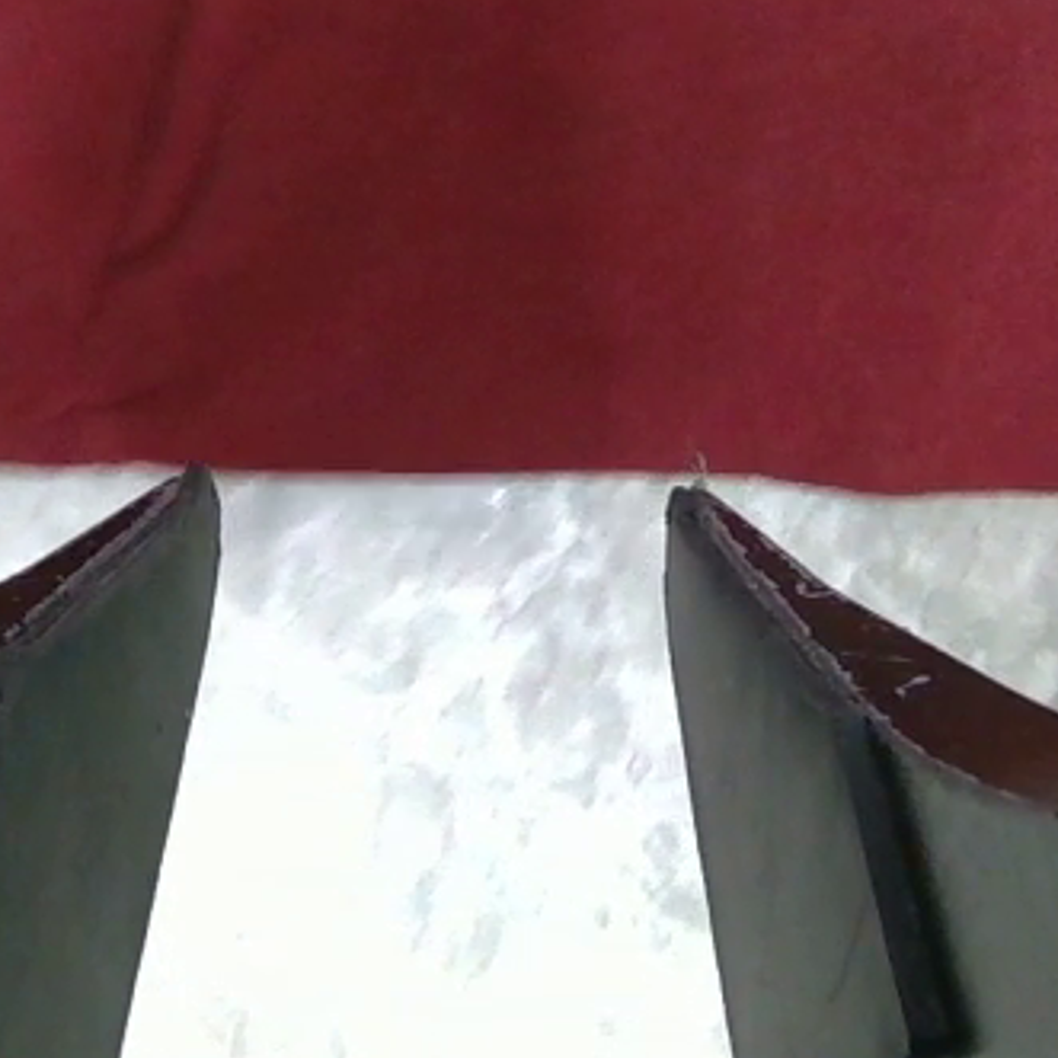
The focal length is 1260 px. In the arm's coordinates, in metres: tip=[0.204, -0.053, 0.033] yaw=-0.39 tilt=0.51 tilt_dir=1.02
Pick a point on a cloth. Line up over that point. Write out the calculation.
Cloth: pixel (794, 36)
Spot straight below the gripper: (428, 415)
Gap right in the picture: about 0.046 m
Gap up in the picture: about 0.053 m
Picture right, in the arm's axes = (cos(yaw), sin(yaw)) = (cos(-0.39), sin(-0.39)) = (0.925, -0.380)
Picture up, in the arm's axes = (-sin(yaw), cos(yaw)) = (0.380, 0.925)
Move = gap right * picture right + gap up * picture up = 0.046 * (0.925, -0.380) + 0.053 * (0.380, 0.925) = (0.063, 0.032) m
New position = tip + move = (0.204, -0.053) + (0.063, 0.032) = (0.267, -0.021) m
Length of the move = sqrt(0.063^2 + 0.032^2) = 0.071 m
Lined up before moving (within 0.02 m)? 0.071 >= 0.02, so no
